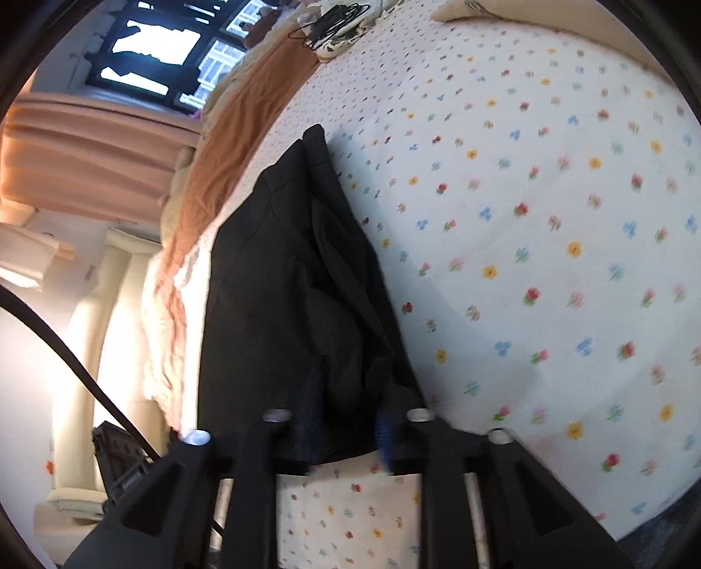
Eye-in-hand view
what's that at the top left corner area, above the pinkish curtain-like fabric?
A window with a dark frame
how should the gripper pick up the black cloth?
Pinch a raised fold and lift slowly
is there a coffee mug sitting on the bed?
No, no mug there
Is the camera more than 40 cm away from the point located at (217, 144)? Answer yes or no.
Yes
